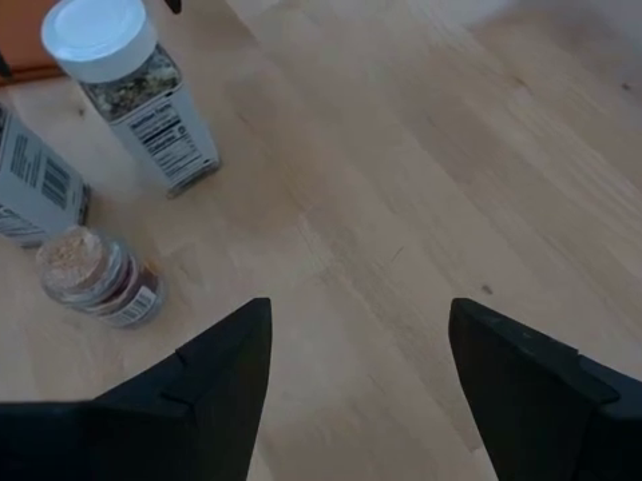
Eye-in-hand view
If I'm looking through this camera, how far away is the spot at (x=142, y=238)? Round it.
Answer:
26 cm.
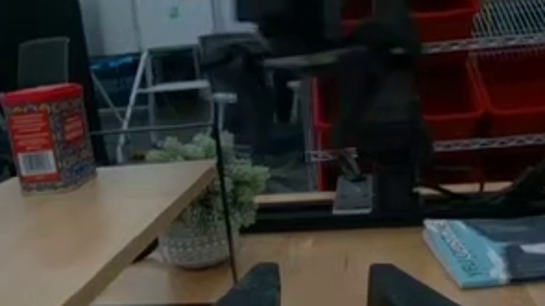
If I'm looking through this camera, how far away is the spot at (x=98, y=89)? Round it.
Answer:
446 cm.
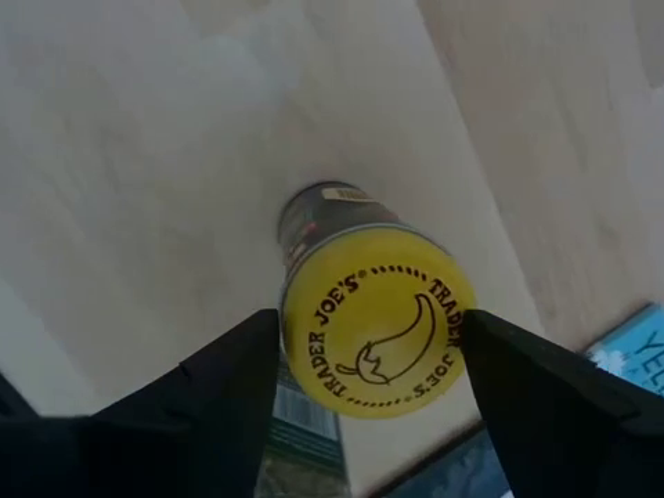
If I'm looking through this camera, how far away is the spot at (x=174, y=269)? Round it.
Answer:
20 cm.
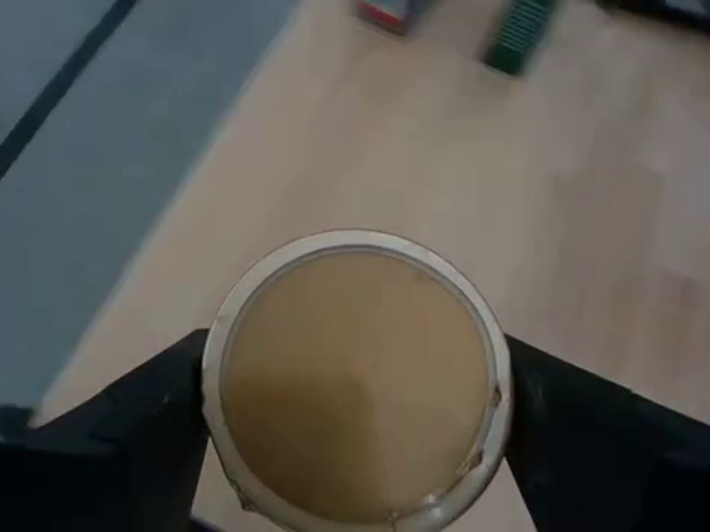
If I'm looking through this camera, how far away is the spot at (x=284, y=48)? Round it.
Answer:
32 cm.
